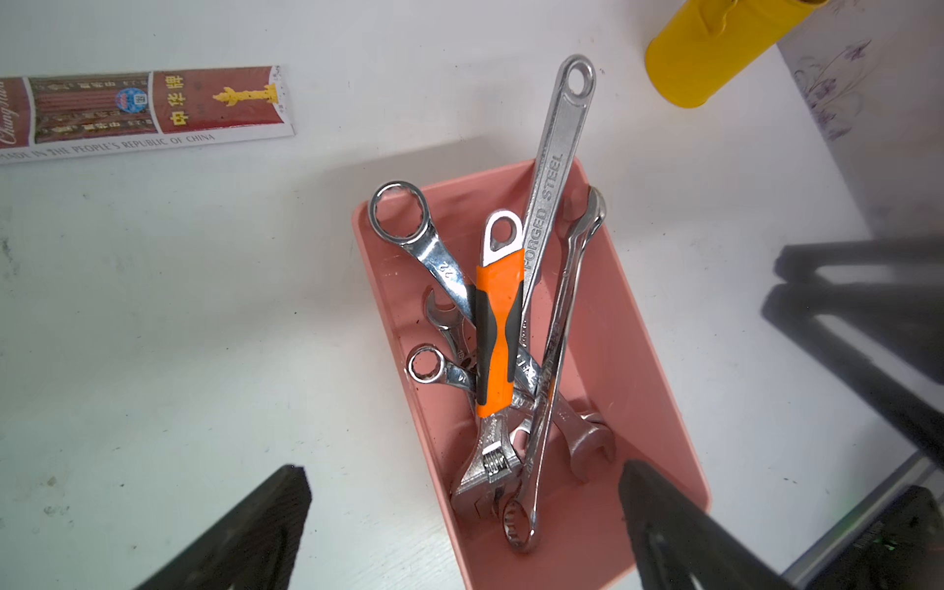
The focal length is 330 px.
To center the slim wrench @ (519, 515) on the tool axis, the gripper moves 0.036 m right and 0.144 m down.
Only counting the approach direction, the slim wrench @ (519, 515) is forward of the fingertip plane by 0.076 m.
